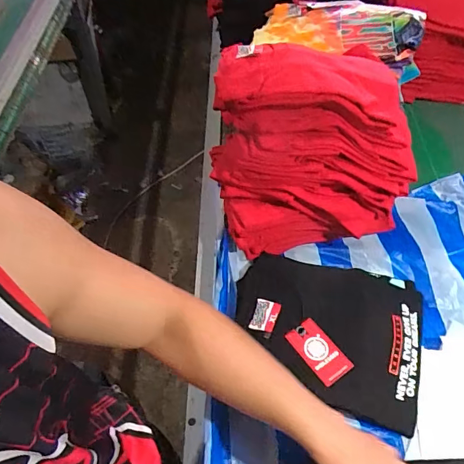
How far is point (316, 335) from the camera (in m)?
0.63
